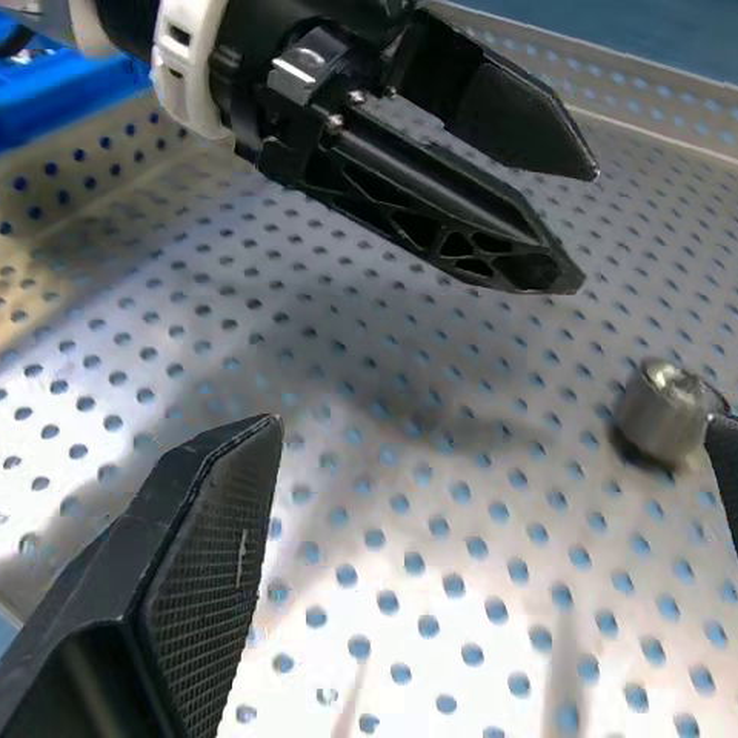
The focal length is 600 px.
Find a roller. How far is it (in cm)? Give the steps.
Pixel: (660, 409)
Opposite edges: (629, 455), (695, 374)
Apparent span = sqrt((695 - 629)^2 + (455 - 374)^2) = 104 px
True span: about 3.8 cm
Distance from the camera = focal length * true span / apparent span = 600 * 3.8 / 104 = 21.9 cm
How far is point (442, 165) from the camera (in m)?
0.15
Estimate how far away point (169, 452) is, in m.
0.08
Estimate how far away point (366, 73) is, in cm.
15.7
